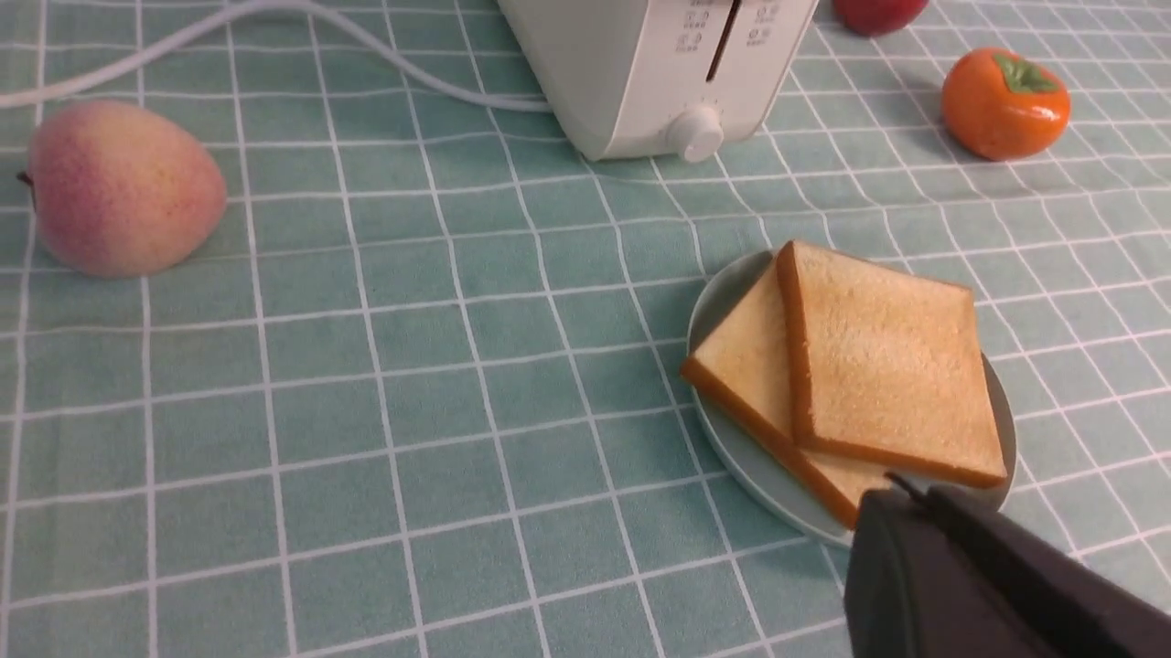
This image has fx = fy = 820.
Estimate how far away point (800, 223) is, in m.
0.511
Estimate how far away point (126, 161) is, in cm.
33.5
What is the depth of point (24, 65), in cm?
41.7
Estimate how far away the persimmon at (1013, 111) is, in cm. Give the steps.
True span ≈ 8.7 cm
Edges: (945, 78), (1060, 135)
Span in the image = √((1060 - 945)² + (135 - 78)²) = 128 px
Distance from the camera = focal length × true span / span in the image = 820 × 8.7 / 128 = 55.7 cm
